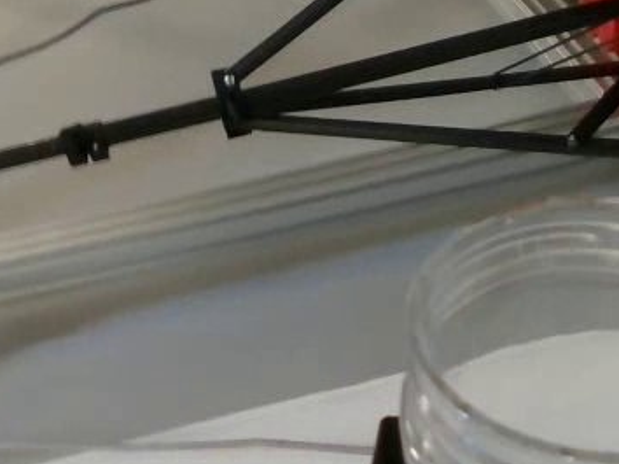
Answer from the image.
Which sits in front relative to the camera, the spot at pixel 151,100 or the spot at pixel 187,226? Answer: the spot at pixel 187,226
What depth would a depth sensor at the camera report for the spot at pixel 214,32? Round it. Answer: 185 cm
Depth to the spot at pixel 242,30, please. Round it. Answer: 183 cm
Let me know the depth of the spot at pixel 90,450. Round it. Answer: 95 cm
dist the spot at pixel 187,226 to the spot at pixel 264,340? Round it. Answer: 18 cm
